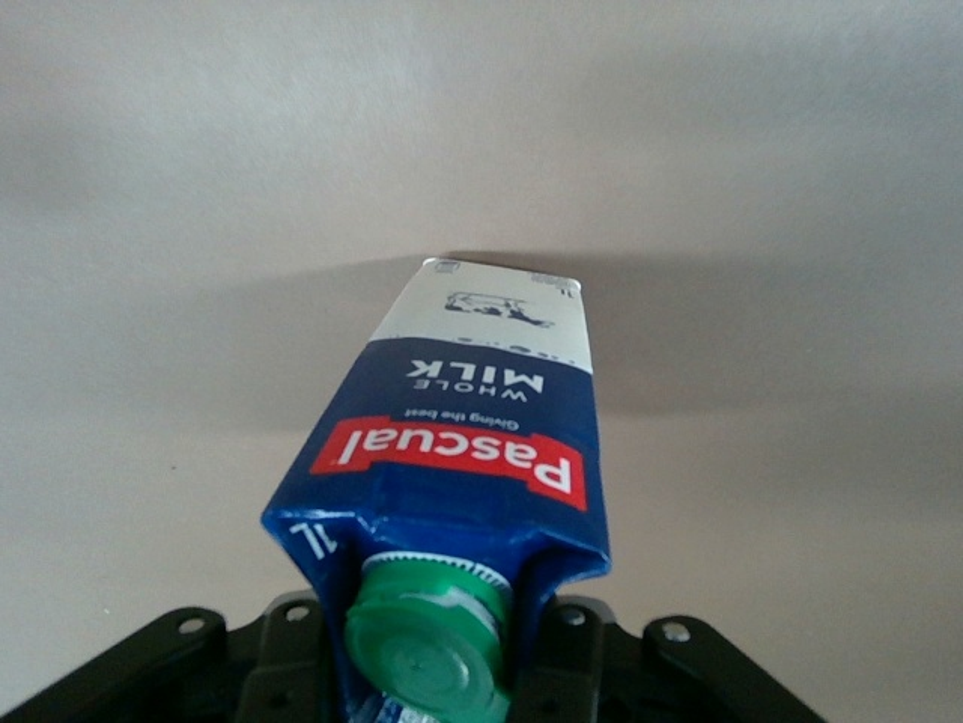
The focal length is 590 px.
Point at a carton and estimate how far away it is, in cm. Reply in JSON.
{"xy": [467, 422], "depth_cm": 13.1}
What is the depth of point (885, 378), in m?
0.302
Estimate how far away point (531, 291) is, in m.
0.215
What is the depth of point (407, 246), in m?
0.289
